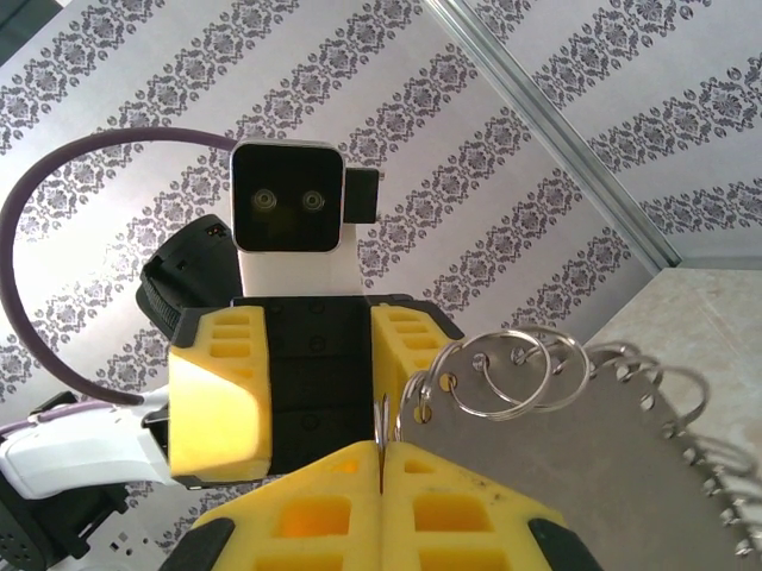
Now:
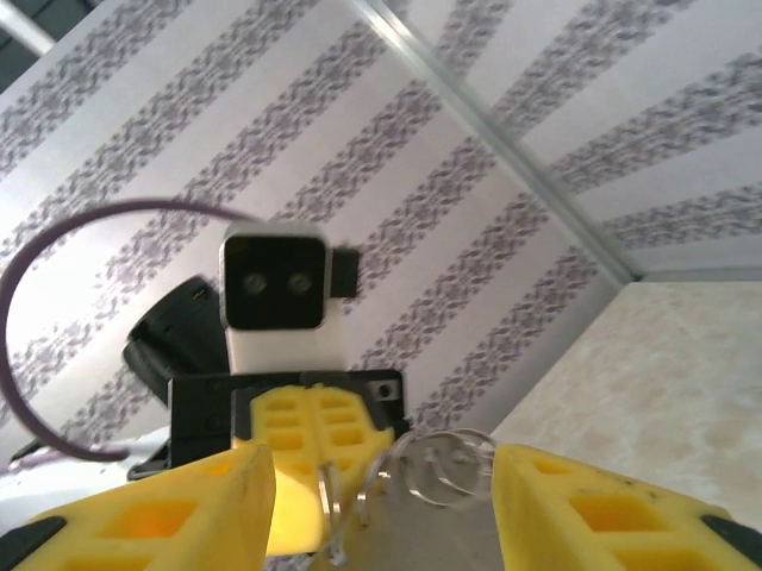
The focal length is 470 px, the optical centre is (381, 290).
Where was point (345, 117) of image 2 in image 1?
[376, 81]
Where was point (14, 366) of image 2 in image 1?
[35, 324]
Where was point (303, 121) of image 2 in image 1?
[331, 84]
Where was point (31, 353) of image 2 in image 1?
[51, 312]
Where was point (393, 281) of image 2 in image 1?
[418, 255]
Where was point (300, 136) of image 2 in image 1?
[328, 100]
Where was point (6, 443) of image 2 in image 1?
[25, 400]
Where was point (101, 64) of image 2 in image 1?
[125, 17]
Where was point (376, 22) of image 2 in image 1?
out of view
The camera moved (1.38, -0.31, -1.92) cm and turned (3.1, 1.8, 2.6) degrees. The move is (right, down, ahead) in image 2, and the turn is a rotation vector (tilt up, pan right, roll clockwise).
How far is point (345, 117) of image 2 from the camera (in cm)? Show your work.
Match in image 1: (376, 81)
Lens distortion: small
Without the rotation = (376, 81) rotated by (-3.1, -1.8, -2.6) degrees = (353, 111)
Parallax in x = 353 − 345 = 8 px, too small to triangulate
Depth by eye ≈ 78.9 cm
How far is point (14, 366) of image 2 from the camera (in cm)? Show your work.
Match in image 1: (35, 324)
Lens distortion: small
Without the rotation = (35, 324) rotated by (-3.1, -1.8, -2.6) degrees = (12, 367)
Parallax in x = 12 − 14 = -2 px, too small to triangulate
Depth by eye ≈ 73.7 cm
